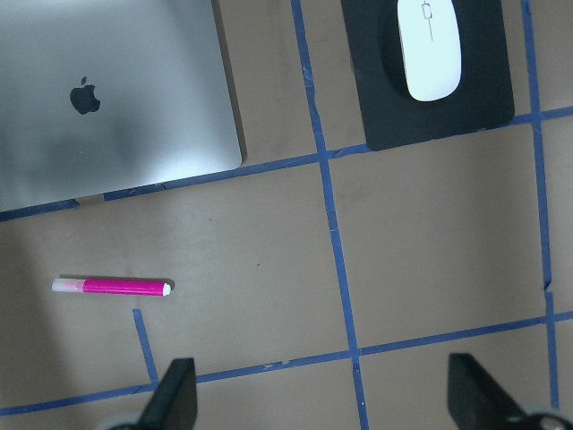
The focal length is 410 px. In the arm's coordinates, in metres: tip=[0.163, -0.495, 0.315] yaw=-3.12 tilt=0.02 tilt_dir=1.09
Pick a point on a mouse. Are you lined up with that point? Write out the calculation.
Mouse: pixel (428, 29)
Where the gripper would land: (303, 233)
Error right in the image ~ 0.130 m
Error up in the image ~ 0.213 m
Image right, in the arm's axes = (cos(yaw), sin(yaw)) = (cos(-3.12), sin(-3.12)) = (-1.000, -0.022)
Image up, in the arm's axes = (-sin(yaw), cos(yaw)) = (0.022, -1.000)
Move = error right * image right + error up * image up = 0.130 * (-1.000, -0.022) + 0.213 * (0.022, -1.000) = (-0.125, -0.216) m
New position = tip + move = (0.163, -0.495) + (-0.125, -0.216) = (0.038, -0.711) m
Length of the move = sqrt((-0.125)**2 + (-0.216)**2) = 0.250 m
Lined up (within 0.02 m)? 0.250 >= 0.02, so no
